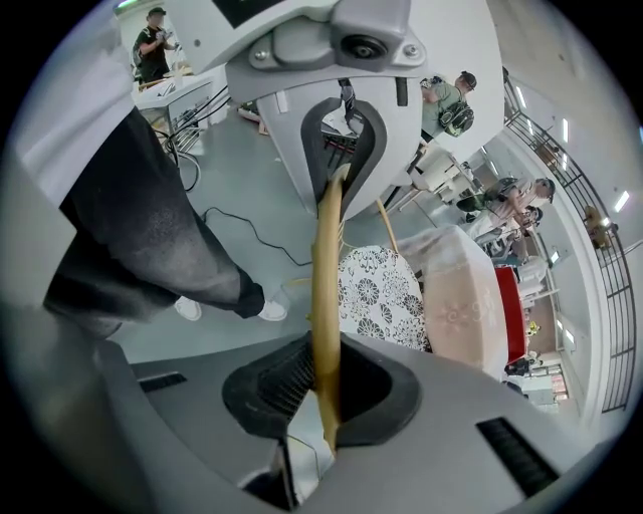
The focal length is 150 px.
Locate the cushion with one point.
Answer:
[381, 295]

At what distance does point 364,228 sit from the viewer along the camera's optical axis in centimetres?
124.1

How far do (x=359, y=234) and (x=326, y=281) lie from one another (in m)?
1.14

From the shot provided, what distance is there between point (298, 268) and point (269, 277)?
17.4 centimetres

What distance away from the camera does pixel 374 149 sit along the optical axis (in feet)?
0.26

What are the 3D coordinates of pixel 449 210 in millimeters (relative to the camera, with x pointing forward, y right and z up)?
(2608, 2651, 988)

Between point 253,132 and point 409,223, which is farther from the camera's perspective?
point 409,223

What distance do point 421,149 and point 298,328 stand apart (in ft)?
5.54

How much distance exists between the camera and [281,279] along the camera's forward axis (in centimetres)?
80.7

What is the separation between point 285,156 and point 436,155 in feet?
11.10

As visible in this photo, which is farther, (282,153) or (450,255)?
(450,255)

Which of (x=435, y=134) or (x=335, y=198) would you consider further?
(x=435, y=134)

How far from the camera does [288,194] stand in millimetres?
1008

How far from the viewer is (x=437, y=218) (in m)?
2.11

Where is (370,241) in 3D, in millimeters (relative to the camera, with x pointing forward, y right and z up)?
(1213, 375, 126)

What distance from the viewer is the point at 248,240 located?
2.626ft

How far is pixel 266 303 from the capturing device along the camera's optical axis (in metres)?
0.70

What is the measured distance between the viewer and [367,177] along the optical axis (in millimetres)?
94
